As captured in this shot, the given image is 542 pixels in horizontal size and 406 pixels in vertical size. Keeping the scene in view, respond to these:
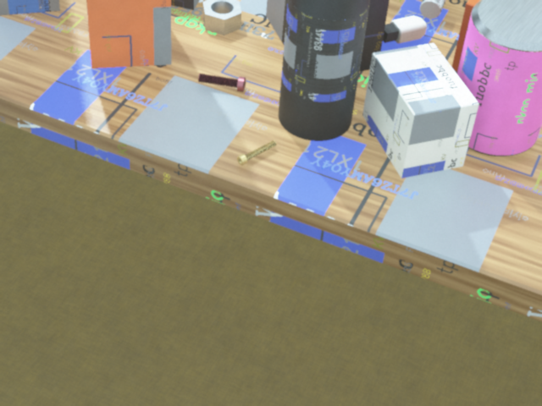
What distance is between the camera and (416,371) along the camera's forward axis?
1693 mm

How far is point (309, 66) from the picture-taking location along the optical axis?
792mm

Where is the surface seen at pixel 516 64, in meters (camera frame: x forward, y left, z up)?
(0.774, -0.179, 0.101)

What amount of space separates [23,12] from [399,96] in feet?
1.173

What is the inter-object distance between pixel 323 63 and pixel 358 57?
32 mm

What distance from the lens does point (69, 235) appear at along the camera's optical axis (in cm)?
185.7

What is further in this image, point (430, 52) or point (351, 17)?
point (430, 52)

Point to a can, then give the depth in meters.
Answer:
[504,74], 0.783 meters

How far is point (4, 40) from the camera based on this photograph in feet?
2.984

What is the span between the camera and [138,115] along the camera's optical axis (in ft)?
2.788

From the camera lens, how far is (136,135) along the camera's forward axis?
832 millimetres

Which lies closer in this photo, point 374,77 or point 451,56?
point 374,77

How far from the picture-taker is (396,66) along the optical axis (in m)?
0.811

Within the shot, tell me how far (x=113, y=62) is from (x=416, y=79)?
0.845 feet

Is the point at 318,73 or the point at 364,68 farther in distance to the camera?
the point at 364,68

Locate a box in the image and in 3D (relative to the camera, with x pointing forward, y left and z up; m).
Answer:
(419, 110), at (0.775, -0.108, 0.068)

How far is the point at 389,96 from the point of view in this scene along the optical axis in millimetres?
808

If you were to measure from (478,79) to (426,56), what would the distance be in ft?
0.158

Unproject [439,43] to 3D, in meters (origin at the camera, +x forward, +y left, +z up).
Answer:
(0.946, -0.150, 0.142)
